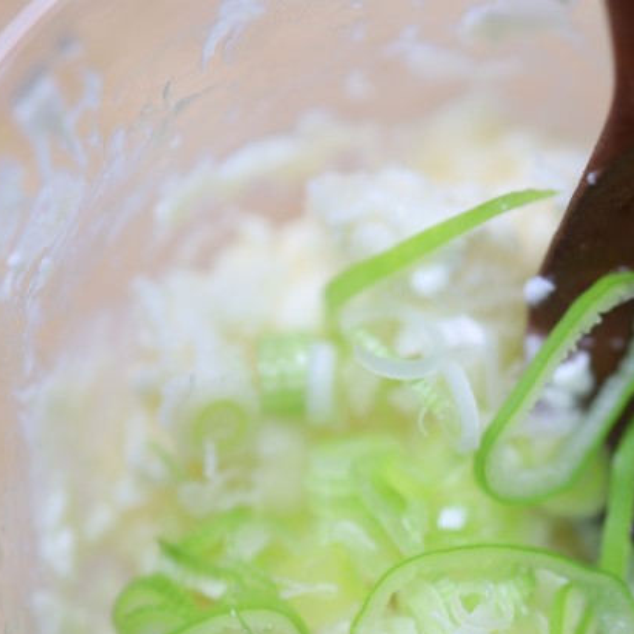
The depth of the scallion slice near (502, 569) is 19.8cm.
The distance from the camera to the chopped scallion near (562, 426) is 20.9cm.
In camera coordinates, point (505, 522) has a depth of 20.6cm.
